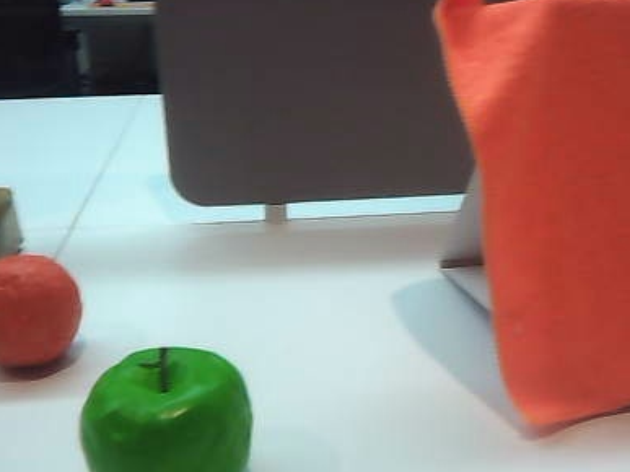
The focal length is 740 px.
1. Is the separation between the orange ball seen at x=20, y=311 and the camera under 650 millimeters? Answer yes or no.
Yes.
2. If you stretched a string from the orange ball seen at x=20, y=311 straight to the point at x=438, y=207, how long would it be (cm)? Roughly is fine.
Best guess: 46 centimeters.
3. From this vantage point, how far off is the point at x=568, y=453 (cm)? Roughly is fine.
Looks like 39 centimeters.
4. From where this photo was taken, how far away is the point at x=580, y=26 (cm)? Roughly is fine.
Roughly 41 centimeters.
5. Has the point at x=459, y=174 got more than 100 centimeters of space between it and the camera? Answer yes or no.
No.
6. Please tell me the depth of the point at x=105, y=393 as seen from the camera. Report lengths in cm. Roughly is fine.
33 centimeters or so.
